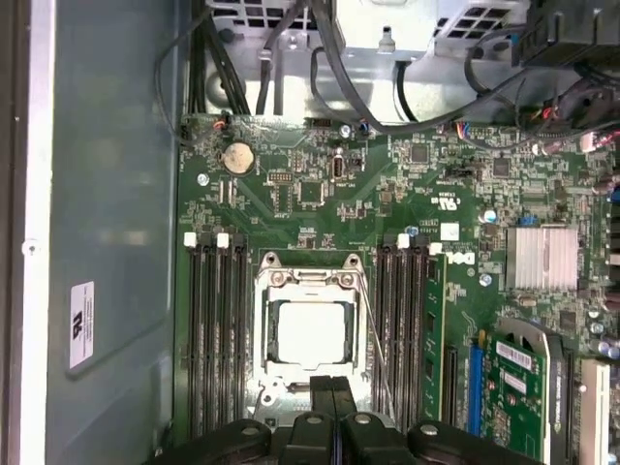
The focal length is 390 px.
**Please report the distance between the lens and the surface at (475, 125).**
0.270 m, roughly.

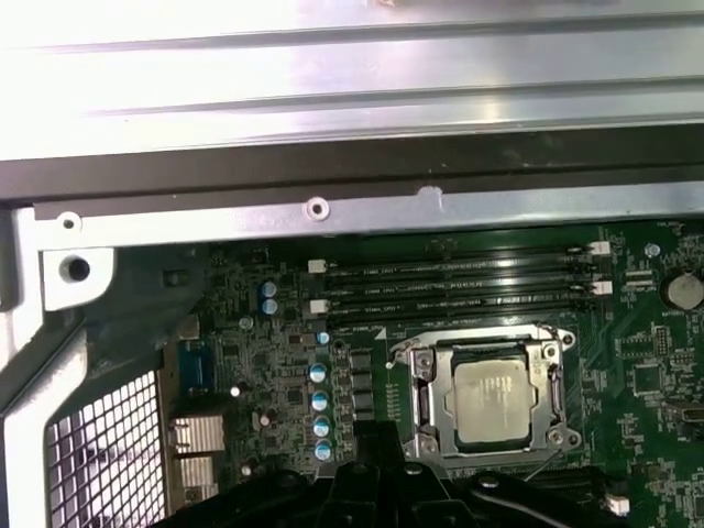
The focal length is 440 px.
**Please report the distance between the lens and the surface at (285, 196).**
0.088 m, roughly.

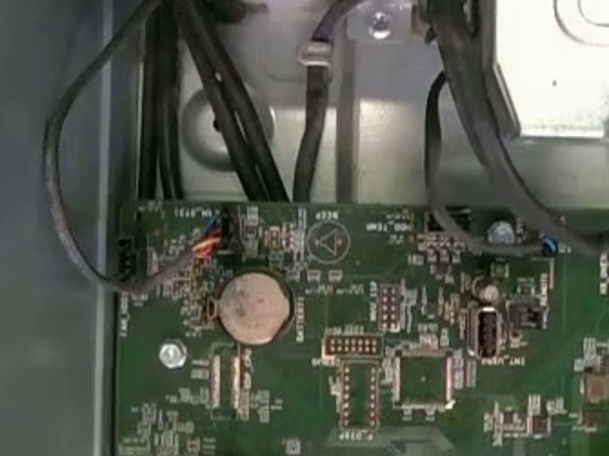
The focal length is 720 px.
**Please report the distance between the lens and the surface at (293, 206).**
0.212 m, roughly.

